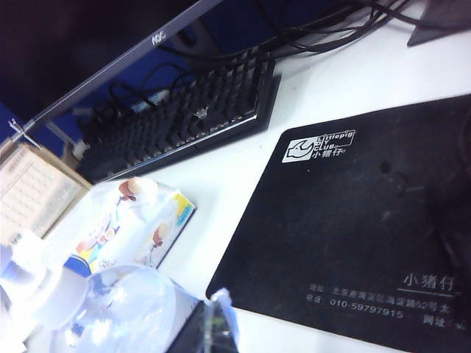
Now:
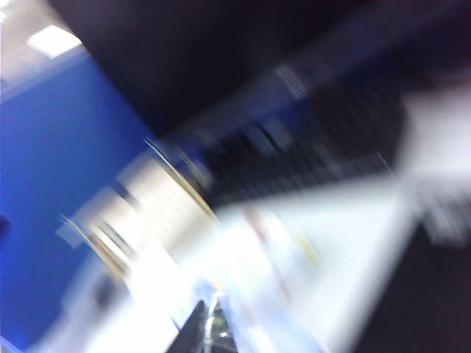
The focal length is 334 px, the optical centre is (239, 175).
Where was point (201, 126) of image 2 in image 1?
[63, 90]
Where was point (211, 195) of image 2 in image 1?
[87, 168]
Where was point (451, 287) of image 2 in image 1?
[307, 216]
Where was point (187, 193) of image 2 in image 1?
[57, 168]
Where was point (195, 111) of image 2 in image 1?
[52, 72]
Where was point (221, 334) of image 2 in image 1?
on the gripper
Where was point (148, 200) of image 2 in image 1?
[8, 181]
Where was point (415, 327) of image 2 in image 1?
[278, 257]
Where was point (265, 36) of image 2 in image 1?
out of view
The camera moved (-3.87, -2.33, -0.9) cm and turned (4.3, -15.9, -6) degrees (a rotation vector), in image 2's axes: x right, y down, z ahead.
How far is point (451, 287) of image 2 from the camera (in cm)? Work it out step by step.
In image 1: (307, 216)
Lens distortion: small
Without the rotation = (307, 216) rotated by (-4.3, 15.9, 6) degrees = (407, 260)
Parallax in x = 407 - 451 = -44 px
Pixels from centre = 407 - 239 = 168 px
Depth = (focal length × move right - pixels from centre × move ahead) / parallax = (334 × (-3.87) - 168 × (-0.9)) / (-44) = (-1292.58 - (-151.2)) / (-44) = -1141.38 / (-44) = 25.9 cm
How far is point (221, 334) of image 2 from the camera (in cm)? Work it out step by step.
In image 1: it moves with the camera, so can't triangulate
Depth by eye ≈ 8.3 cm
